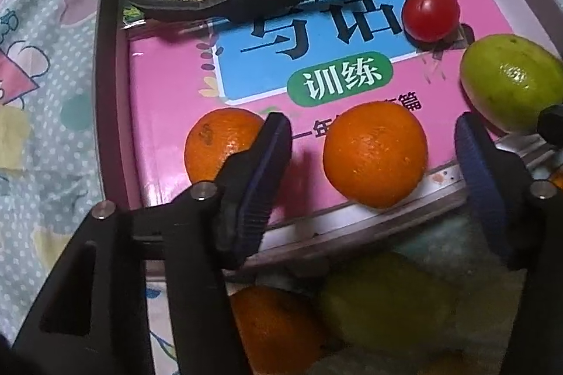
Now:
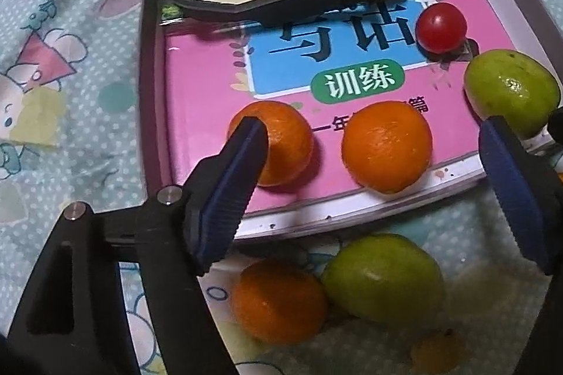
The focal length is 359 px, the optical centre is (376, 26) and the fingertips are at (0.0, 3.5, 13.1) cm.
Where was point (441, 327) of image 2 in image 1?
[450, 348]
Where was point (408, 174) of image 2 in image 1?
[402, 184]
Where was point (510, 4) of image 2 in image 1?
out of view
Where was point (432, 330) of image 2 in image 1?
[440, 352]
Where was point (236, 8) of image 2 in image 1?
[200, 4]
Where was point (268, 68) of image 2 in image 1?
[239, 70]
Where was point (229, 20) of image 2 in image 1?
[196, 18]
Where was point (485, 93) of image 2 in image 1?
[485, 86]
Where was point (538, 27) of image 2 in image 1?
[538, 8]
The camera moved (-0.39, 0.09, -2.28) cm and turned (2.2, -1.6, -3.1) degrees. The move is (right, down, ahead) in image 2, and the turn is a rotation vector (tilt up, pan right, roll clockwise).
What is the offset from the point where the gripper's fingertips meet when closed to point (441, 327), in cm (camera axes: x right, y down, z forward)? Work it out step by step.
In image 1: (450, 348)
Lens distortion: too large to triangulate
Estimated depth ≈ 12.0 cm
Right of the camera ≈ 3.0 cm
Down from the camera ≈ 13.9 cm
From the fingertips = (right, down, depth) - fingertips = (3.0, 13.9, 12.0) - (0.0, 3.5, 13.1) = (3.0, 10.4, -1.1) cm
Would the fingertips close on that exact spot? no
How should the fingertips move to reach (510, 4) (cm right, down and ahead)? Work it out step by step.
In image 1: out of view, so can't triangulate
Estimated depth ≈ 23.4 cm
Right of the camera ≈ 9.2 cm
Down from the camera ≈ -1.5 cm
From the fingertips = (right, down, depth) - fingertips = (9.2, -1.5, 23.4) - (0.0, 3.5, 13.1) = (9.2, -5.0, 10.3) cm
Would the fingertips close on that exact spot? no
